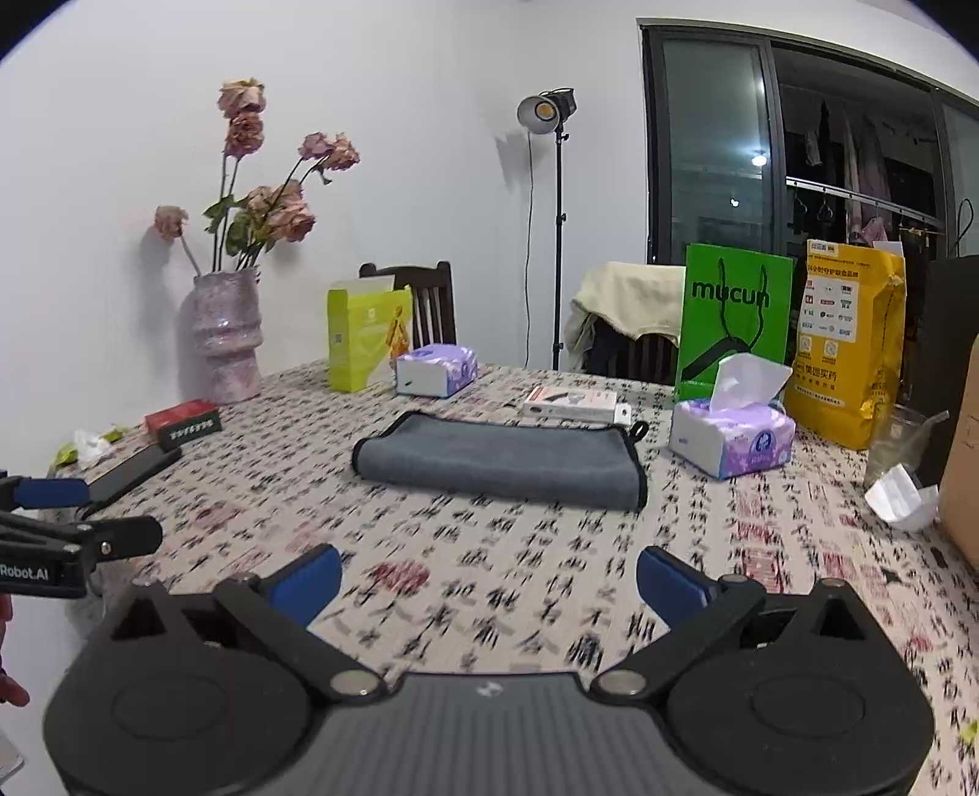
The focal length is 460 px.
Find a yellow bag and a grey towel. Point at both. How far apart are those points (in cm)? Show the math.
Yellow bag: pixel (851, 313), depth ~ 50.1 cm
Grey towel: pixel (549, 465), depth ~ 43.7 cm
Difference in the image plane ~ 52.4 cm
Depth difference = 50.1 - 43.7 = 6.4 cm
Straight-line distance = sqrt(difference in the image plane**2 + depth difference**2) = sqrt(52.4**2 + 6.4**2) = 52.8 cm
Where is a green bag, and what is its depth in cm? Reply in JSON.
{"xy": [735, 291], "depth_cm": 59.6}
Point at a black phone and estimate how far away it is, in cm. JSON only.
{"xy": [151, 460], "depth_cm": 47.4}
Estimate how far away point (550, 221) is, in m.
1.835
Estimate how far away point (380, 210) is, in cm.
115.3
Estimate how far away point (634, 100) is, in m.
1.638
